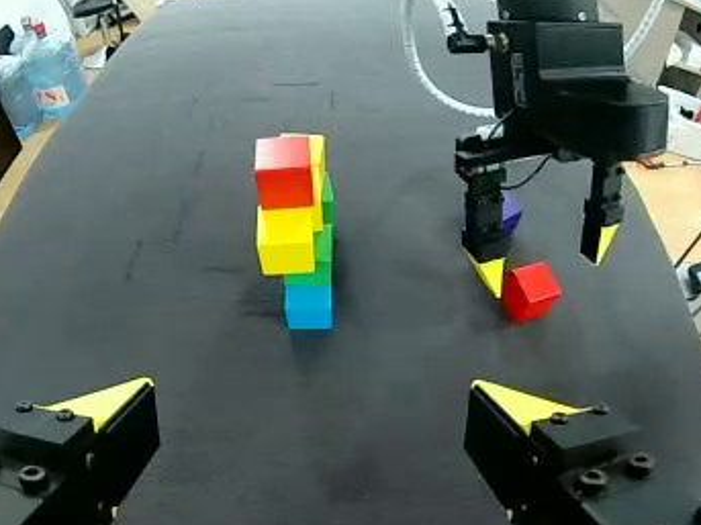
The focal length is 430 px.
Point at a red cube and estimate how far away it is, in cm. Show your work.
Location: (283, 158)
Edge pixels: (281, 138), (286, 208)
Apparent span = √((286 - 281)² + (208 - 138)²) = 70 px
Real span ≈ 3.9 cm
Depth = focal length × real span / apparent span = 430 × 3.9 / 70 = 24.0 cm
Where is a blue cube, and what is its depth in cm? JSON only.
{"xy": [305, 301], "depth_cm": 27.2}
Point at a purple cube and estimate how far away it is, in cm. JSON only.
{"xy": [516, 209], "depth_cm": 31.8}
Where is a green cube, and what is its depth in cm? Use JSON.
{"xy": [323, 262], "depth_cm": 25.9}
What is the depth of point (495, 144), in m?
0.238
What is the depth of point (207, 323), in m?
0.296
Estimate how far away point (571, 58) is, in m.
0.178
